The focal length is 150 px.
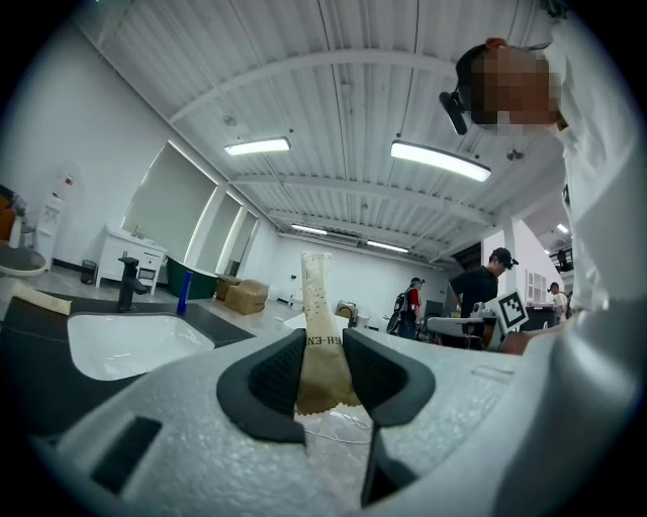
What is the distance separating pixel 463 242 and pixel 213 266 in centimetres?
619.9

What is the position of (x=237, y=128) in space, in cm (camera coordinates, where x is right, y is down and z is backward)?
(-113.9, -163.9, -149.8)

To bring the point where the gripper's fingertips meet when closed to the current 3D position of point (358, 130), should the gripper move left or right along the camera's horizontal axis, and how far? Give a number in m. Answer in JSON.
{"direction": "right", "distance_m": 0.410}

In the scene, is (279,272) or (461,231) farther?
(279,272)

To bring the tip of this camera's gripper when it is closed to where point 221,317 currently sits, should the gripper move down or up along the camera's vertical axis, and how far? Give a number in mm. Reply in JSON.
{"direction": "down", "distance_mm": 1046}

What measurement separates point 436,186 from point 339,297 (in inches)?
162.08

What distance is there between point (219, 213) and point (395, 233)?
4.605 metres

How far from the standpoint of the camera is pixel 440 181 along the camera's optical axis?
1.856m

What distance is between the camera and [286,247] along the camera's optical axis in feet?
17.619

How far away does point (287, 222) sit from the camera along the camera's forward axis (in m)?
5.068

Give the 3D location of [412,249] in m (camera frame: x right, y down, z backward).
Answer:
(2.752, -0.118, -4.351)

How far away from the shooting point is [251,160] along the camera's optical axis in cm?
253.9

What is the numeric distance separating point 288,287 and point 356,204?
11.359 ft

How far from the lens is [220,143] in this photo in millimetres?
2127

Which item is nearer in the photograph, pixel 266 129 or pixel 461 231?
pixel 266 129

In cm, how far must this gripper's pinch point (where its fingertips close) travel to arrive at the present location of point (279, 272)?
537.1

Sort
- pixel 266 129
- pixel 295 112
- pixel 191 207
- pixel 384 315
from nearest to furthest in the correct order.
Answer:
pixel 295 112
pixel 266 129
pixel 191 207
pixel 384 315

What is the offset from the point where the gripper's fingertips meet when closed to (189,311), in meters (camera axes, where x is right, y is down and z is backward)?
(-0.644, 0.221, -0.447)

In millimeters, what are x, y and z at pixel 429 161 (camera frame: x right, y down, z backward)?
(1147, -1017, -1325)

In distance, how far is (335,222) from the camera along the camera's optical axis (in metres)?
4.273

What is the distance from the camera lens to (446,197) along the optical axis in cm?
210.8

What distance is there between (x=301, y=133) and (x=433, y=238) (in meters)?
3.961

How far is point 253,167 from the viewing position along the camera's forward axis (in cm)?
275.9

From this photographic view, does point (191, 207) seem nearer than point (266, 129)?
No

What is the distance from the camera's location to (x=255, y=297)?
3026 mm

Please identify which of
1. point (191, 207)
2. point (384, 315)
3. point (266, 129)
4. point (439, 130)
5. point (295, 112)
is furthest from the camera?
point (384, 315)

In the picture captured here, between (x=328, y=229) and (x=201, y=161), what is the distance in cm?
389.1
